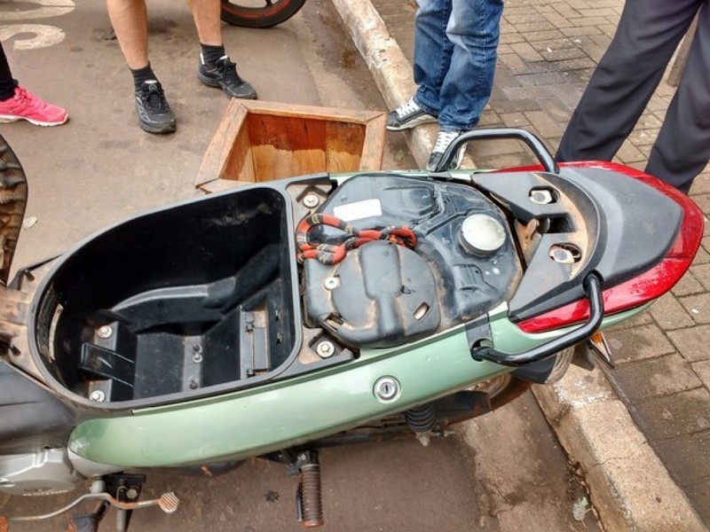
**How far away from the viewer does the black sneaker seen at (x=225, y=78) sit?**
209.1 centimetres

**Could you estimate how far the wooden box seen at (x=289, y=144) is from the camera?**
170.2 centimetres

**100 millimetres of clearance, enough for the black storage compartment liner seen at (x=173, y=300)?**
no

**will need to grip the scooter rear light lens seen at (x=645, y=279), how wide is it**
23.7 centimetres

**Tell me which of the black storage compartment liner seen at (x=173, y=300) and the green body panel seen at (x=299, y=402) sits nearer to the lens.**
the green body panel

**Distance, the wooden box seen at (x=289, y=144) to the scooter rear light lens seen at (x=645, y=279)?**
93.7 centimetres

